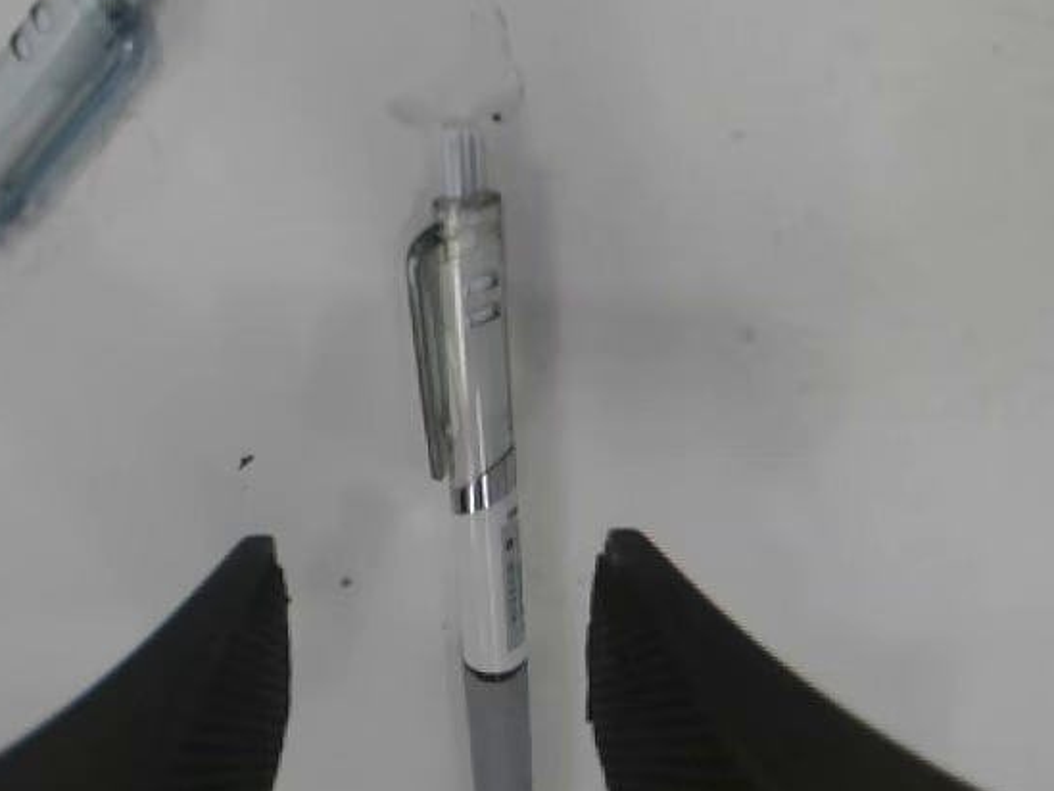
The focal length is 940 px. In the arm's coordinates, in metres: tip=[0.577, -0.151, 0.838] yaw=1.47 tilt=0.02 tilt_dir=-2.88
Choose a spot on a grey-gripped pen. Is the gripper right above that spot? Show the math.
Grey-gripped pen: pixel (482, 573)
Where the gripper would land: (431, 427)
Error right in the image ≈ 0.009 m
Error up in the image ≈ -0.027 m
Image right, in the arm's axes = (cos(yaw), sin(yaw)) = (cos(1.47), sin(1.47)) = (0.101, 0.995)
Image up, in the arm's axes = (-sin(yaw), cos(yaw)) = (-0.995, 0.101)
Move = error right × image right + error up × image up = 0.009 × (0.101, 0.995) + (-0.027) × (-0.995, 0.101) = (0.028, 0.006) m
Goal = tip + move = (0.577, -0.151) + (0.028, 0.006) = (0.605, -0.145) m
Distance to move = √(0.028² + 0.006²) = 0.029 m
Lined up (within 0.02 m)? 0.029 ≥ 0.02, so no
